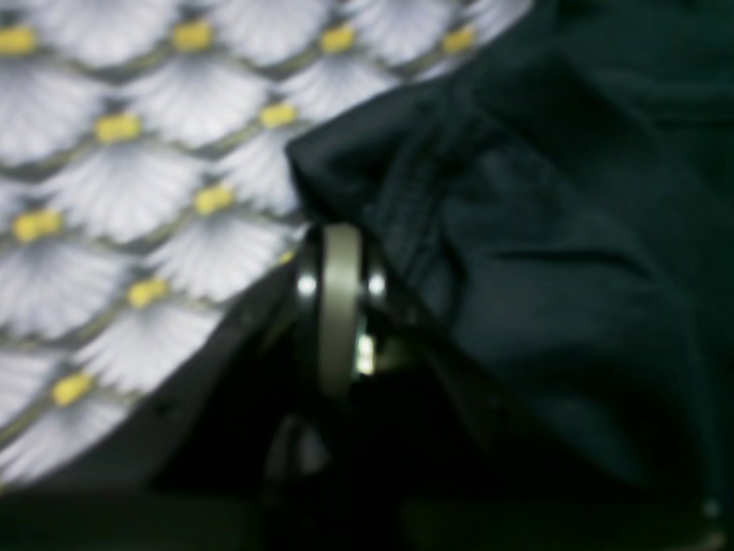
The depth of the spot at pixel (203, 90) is 9.5 cm.
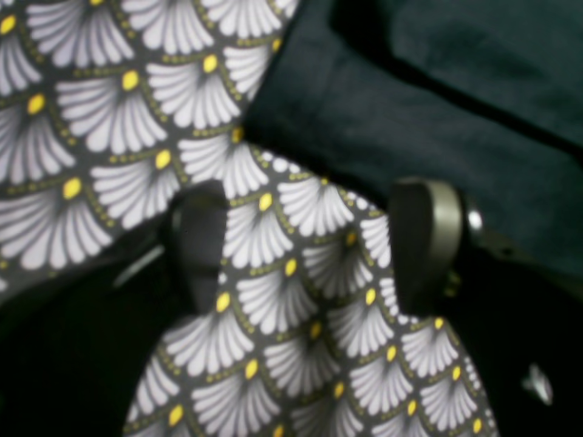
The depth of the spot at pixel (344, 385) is 13.2 cm.
